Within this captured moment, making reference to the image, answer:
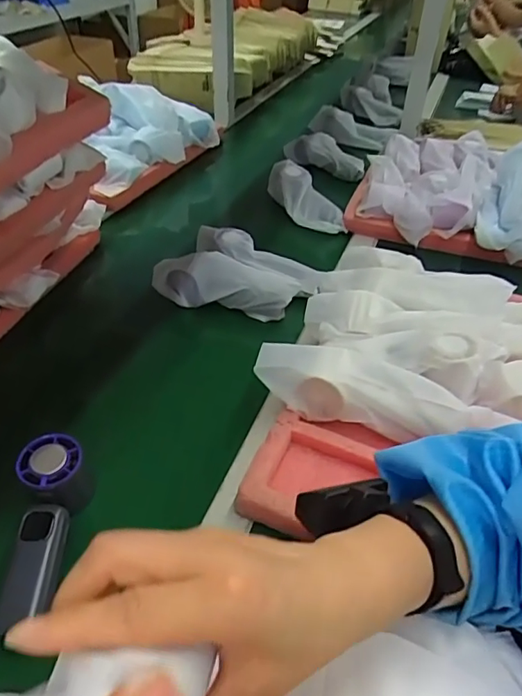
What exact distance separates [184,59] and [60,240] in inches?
32.81

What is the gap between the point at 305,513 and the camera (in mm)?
343

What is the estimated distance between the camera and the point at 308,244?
88.9 cm

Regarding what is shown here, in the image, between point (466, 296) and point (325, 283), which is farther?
point (325, 283)

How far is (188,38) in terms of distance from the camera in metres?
1.40

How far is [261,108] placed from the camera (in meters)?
1.44

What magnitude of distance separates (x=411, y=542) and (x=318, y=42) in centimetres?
199.7

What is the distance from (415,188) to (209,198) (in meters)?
0.57

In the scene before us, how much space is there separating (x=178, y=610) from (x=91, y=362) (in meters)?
0.73

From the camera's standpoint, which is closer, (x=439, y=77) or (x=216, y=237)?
(x=216, y=237)

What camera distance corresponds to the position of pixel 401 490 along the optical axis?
0.38 metres

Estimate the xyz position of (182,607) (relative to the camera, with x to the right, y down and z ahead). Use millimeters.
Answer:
(-31, 101, 205)

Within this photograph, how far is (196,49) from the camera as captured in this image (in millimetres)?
1369

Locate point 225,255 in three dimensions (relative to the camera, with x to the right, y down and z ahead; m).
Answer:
(-0.046, -0.122, 0.692)

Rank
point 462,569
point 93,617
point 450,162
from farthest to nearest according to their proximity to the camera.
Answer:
point 450,162, point 462,569, point 93,617

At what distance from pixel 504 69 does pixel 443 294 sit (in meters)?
0.99

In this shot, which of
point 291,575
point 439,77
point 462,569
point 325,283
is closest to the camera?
point 291,575

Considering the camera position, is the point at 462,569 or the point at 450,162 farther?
the point at 450,162

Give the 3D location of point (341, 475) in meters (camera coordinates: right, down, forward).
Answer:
(0.075, 0.118, 0.486)

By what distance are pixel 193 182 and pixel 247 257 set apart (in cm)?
51.6

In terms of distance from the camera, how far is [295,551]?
0.26 metres

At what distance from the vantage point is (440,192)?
844 mm

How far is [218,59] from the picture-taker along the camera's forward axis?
113.5 centimetres
